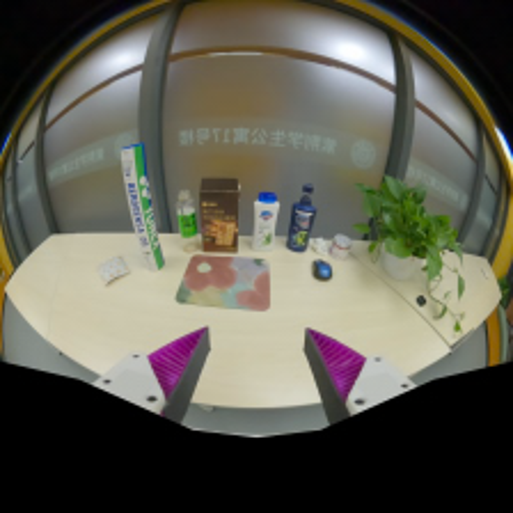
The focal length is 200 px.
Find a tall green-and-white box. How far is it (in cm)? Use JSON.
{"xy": [138, 207], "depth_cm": 44.2}
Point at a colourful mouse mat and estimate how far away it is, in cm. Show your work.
Location: (225, 282)
Opposite edges: (183, 278), (269, 285)
Size in pixels = sqrt((269 - 183)**2 + (285 - 278)**2) = 86 px
Actual size ~ 25.6 cm
Depth = focal length * actual size / size in pixels = 200 * 25.6 / 86 = 59.5 cm
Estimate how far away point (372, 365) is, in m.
0.086
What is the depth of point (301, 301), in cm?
53.2
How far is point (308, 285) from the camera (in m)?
0.580
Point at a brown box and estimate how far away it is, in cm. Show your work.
Location: (221, 216)
Opposite edges: (200, 215), (237, 215)
Size in pixels = 237 - 200 = 37 px
Actual size ~ 11.2 cm
Depth = focal length * actual size / size in pixels = 200 * 11.2 / 37 = 60.5 cm
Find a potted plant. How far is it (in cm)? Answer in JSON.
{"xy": [413, 230], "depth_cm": 46.0}
